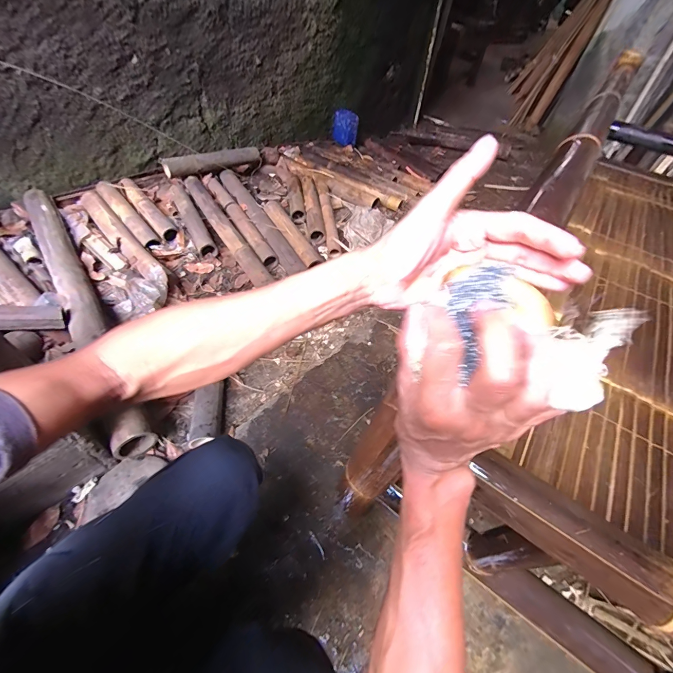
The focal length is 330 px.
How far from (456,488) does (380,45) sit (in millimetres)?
2372

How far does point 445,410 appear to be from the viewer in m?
0.193

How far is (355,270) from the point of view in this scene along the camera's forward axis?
26.0 cm

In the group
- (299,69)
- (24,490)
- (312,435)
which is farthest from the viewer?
(299,69)

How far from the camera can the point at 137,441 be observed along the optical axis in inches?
30.20

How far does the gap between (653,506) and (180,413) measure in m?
0.968

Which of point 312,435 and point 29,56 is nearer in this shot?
point 312,435

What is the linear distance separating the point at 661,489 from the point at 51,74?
199.2 centimetres

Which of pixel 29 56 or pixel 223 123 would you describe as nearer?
pixel 29 56

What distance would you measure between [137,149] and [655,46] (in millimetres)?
2679

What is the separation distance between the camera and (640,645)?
2.145 feet

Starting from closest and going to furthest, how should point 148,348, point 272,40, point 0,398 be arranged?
point 0,398 < point 148,348 < point 272,40

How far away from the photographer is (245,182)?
170.4 centimetres

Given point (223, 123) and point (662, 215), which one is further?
point (223, 123)

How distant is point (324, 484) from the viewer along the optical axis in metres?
0.762

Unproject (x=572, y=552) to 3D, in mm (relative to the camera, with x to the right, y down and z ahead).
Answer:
(234, 214, 323)

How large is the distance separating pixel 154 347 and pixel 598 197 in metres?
1.434

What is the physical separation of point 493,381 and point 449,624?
0.191 meters

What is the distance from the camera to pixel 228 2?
126.6cm

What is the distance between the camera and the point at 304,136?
1945 millimetres

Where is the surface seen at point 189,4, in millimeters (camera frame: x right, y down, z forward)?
(-551, -1241, 1218)

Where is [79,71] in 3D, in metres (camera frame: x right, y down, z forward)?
(-0.920, -0.951, 1.167)

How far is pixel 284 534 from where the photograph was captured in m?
0.703
